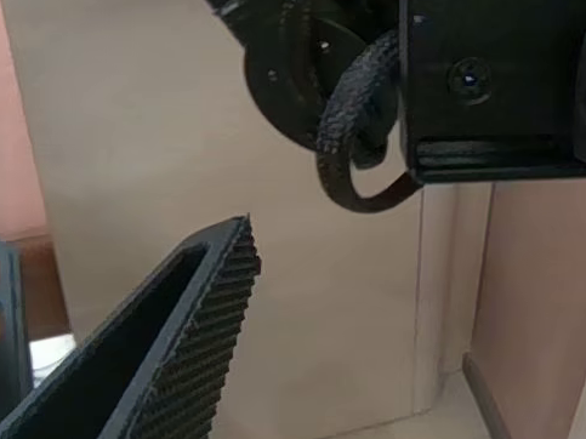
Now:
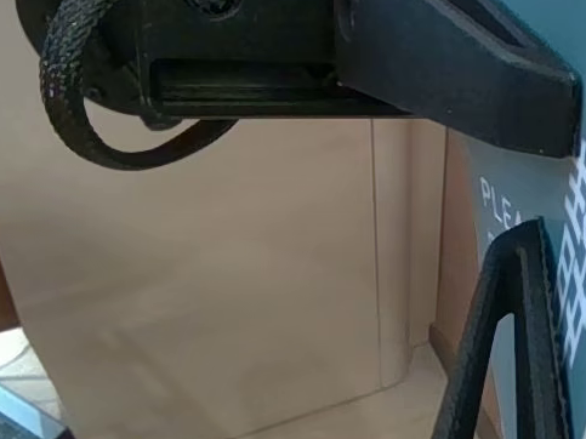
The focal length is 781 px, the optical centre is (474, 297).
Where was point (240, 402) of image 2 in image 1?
[275, 418]
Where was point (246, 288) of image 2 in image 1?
[290, 309]
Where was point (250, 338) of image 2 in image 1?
[289, 358]
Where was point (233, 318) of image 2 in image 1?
[275, 337]
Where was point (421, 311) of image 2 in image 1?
[458, 341]
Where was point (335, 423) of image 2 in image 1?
out of view
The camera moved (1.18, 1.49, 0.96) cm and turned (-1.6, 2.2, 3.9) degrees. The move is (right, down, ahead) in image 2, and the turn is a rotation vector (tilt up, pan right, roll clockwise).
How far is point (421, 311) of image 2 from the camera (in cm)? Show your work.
In image 1: (458, 341)
Lens distortion: small
Corrected for the turn = (458, 341) rotated by (1.6, -2.2, -3.9) degrees = (430, 321)
Disparity in y = 321 - 311 = 10 px
Pixels from centre = 321 - 297 = 24 px
Depth = (focal length * move down - pixels from centre * move ahead) / disparity = (781 * 1.49 - 24 * 0.96) / 10 = (1163.69 - 23.04) / 10 = 1140.65 / 10 = 114.1 cm
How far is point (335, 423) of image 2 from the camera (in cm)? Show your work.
In image 1: out of view, so can't triangulate
Depth ≈ 109.9 cm
